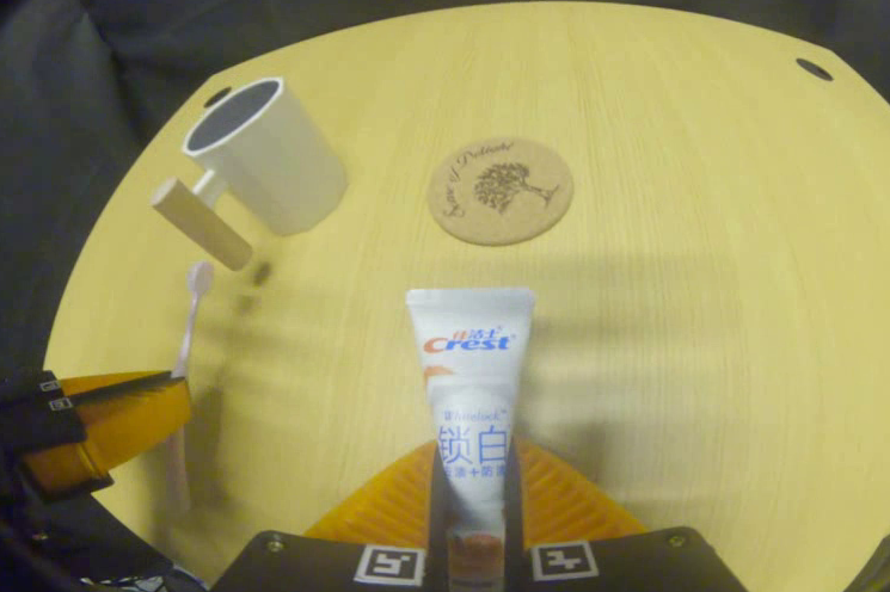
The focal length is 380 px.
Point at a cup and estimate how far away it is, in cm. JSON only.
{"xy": [257, 145], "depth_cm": 16.6}
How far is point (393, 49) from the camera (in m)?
0.363
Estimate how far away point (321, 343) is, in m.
0.200
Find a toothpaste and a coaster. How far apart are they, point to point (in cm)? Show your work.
Toothpaste: pixel (468, 320), depth ≈ 12.9 cm
Coaster: pixel (501, 186), depth ≈ 22.1 cm
Offset in the image plane ≈ 8.4 cm
Depth offset = 22.1 − 12.9 = 9.2 cm
Total distance = √(offset in the image plane² + depth offset²) = √(8.4² + 9.2²) = 12.5 cm
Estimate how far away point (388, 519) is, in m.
0.088
